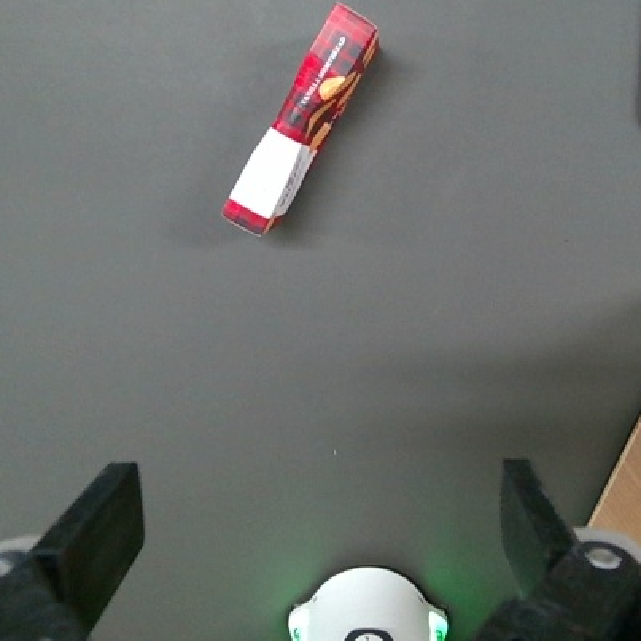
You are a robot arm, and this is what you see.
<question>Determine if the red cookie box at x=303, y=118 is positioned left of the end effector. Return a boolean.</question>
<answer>True</answer>
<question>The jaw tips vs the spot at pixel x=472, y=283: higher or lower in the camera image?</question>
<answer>Lower</answer>
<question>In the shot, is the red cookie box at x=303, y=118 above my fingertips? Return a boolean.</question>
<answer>True</answer>
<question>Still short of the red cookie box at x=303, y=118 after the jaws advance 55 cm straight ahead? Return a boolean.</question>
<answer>False</answer>
